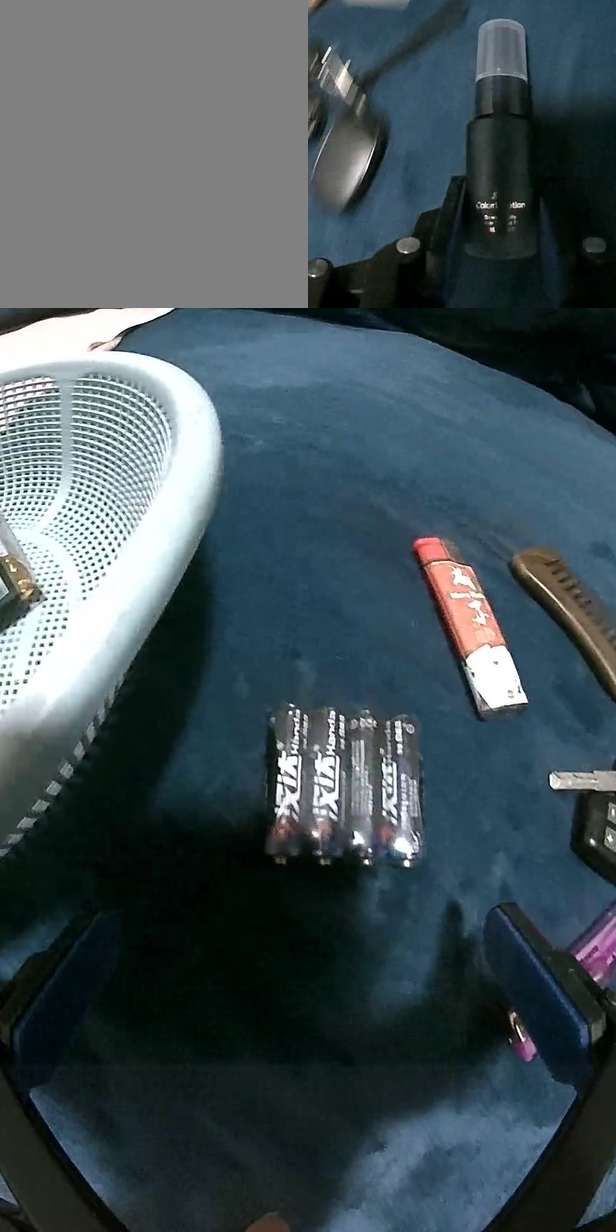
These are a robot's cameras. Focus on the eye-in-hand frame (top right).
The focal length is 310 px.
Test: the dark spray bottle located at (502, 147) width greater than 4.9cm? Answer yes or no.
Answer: No
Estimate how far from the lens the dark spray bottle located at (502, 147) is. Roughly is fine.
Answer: 10cm
